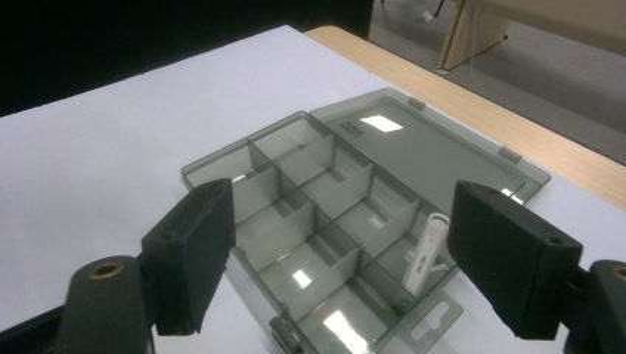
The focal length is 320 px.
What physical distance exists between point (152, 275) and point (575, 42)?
2487mm

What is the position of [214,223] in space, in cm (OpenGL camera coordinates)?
(-2.5, -1.2, -8.2)

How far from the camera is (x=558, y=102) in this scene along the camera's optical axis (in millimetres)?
1455

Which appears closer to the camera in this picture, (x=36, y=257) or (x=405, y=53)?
(x=36, y=257)

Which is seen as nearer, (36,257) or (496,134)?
(36,257)

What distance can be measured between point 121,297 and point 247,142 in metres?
0.240

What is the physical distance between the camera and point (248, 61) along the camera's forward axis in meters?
0.460

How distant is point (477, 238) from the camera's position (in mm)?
87

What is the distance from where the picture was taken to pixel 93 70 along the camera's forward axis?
0.736 m

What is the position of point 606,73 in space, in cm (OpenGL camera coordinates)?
(149.4, 53.5, -161.7)

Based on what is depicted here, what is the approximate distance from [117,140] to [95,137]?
0.089 feet

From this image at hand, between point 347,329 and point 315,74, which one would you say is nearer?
point 347,329

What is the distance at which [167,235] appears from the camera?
2.61 inches

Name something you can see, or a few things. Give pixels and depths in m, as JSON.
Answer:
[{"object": "white stick", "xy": [425, 250], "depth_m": 0.213}]

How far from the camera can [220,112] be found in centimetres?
37.9

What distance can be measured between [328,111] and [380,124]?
0.195 ft

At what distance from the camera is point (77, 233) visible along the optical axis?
268 millimetres

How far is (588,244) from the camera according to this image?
0.844 feet
